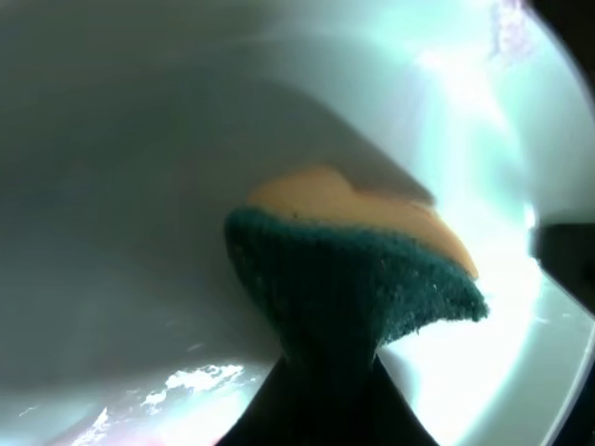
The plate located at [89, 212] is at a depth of 8.1 cm.
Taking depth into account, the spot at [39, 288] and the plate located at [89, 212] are 1.8 cm apart.
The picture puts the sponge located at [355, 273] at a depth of 8.3 cm.
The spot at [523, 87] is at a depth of 10.1 cm.
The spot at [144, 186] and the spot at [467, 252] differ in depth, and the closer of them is the spot at [144, 186].
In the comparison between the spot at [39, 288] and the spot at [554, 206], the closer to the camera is the spot at [39, 288].
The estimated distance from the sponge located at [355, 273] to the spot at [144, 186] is 4.6 cm.
